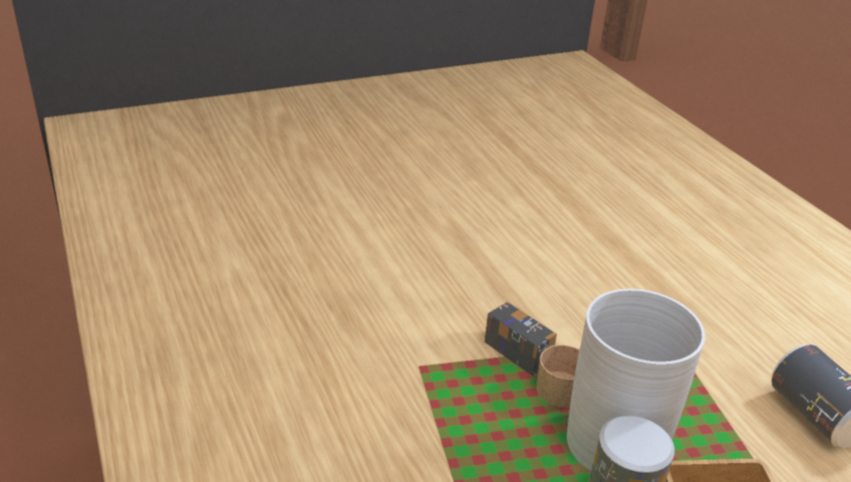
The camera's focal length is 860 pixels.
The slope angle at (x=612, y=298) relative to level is 89 degrees.
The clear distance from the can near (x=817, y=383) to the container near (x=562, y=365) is 22.7 cm.
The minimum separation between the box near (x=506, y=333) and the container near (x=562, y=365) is 0.7 cm.
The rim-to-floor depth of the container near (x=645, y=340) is 17.5 cm.
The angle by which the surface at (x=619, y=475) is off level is 90 degrees.
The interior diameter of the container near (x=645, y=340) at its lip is 11.7 cm.
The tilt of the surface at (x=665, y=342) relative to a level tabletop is 89 degrees.
